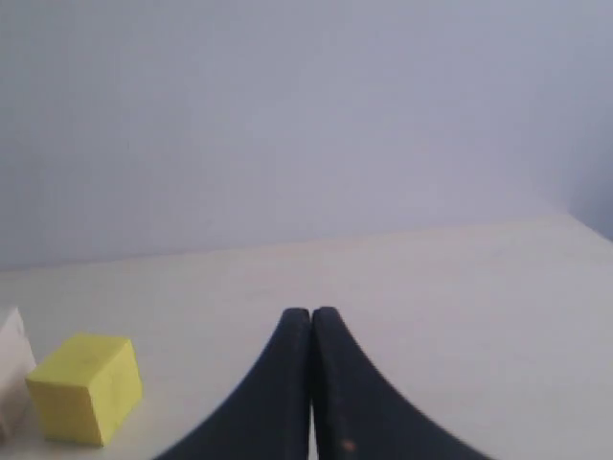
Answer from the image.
Is the gripper horizontally offset to the right of the large pale wooden cube @ x=15, y=352? yes
is the yellow cube @ x=86, y=387 on the left of the claw? yes
Does forward motion of 9cm put the gripper's fingertips on the far side of the point level with the yellow cube @ x=86, y=387? no
Would the fingertips end up beyond the large pale wooden cube @ x=15, y=352 if the gripper moved forward exactly 20cm? no
